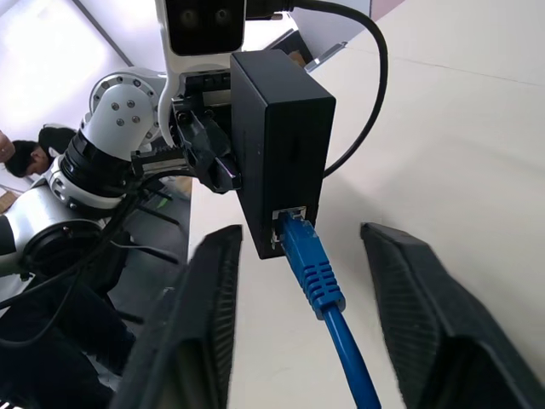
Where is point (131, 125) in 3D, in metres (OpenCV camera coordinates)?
(-0.102, -0.058, 0.251)

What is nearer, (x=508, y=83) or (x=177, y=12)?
(x=177, y=12)

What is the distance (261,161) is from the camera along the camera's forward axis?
0.115 meters

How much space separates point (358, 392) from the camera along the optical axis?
81 millimetres

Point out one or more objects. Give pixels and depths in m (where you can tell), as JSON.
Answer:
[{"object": "small black box", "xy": [276, 146], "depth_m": 0.109}, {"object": "blue Ethernet cable", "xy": [319, 281]}]

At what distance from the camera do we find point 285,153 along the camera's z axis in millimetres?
112

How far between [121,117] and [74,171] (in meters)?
0.063

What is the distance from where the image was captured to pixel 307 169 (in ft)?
0.388

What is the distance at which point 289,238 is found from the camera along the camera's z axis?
120 mm

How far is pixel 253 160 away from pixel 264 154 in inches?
0.51

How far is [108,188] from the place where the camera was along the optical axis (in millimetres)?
276

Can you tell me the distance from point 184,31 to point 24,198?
22.1 cm

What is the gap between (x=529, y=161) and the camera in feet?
0.766

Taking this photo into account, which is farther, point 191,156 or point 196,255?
point 191,156

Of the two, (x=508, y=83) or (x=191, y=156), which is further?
(x=508, y=83)

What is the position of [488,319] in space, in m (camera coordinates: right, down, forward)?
(0.040, 0.021, 0.061)

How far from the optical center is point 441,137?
30.0 centimetres

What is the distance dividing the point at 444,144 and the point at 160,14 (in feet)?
0.815
